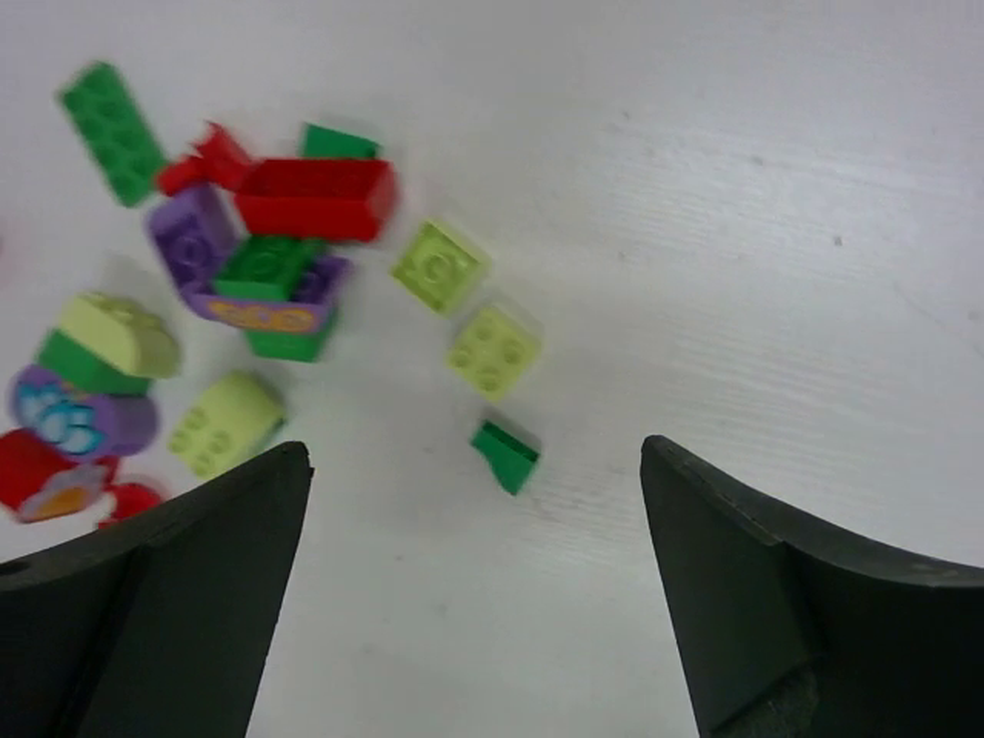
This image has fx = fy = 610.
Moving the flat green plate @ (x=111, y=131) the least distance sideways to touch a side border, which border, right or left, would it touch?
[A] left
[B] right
[A]
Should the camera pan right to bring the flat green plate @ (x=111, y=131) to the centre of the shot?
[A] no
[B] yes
[A]
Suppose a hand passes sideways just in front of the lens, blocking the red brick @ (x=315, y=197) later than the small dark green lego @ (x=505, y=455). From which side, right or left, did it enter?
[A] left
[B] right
[B]
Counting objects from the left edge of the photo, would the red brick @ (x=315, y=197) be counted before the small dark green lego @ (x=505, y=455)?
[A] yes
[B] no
[A]
